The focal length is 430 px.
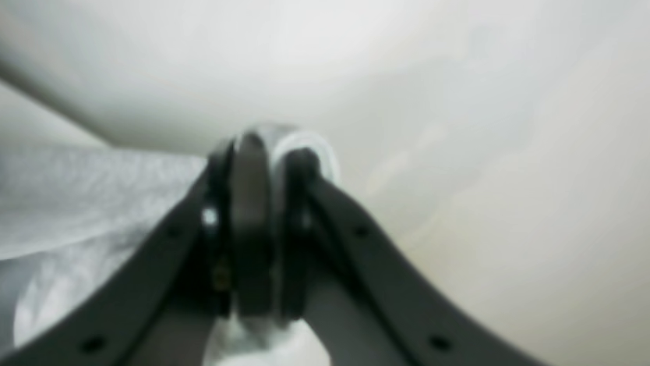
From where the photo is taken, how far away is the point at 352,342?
0.252 feet

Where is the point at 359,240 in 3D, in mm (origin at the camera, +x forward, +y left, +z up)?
(82, -6, -11)

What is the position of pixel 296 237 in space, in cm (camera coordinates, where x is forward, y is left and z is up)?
(9.5, 0.7, -1.2)

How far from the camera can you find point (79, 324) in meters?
0.06

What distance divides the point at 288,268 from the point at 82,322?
47 mm

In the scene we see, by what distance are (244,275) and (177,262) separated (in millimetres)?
23

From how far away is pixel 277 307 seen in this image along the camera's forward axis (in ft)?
0.33

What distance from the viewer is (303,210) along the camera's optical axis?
0.312ft

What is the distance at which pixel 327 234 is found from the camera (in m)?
0.09

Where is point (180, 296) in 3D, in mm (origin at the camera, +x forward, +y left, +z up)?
(72, 26, -20)

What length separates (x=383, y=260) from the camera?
7.8cm

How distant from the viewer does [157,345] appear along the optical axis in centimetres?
6.3

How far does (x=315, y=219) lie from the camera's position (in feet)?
0.30

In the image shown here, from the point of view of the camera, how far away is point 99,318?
0.192 ft

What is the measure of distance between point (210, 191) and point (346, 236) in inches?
1.26

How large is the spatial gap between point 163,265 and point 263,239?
0.02 m
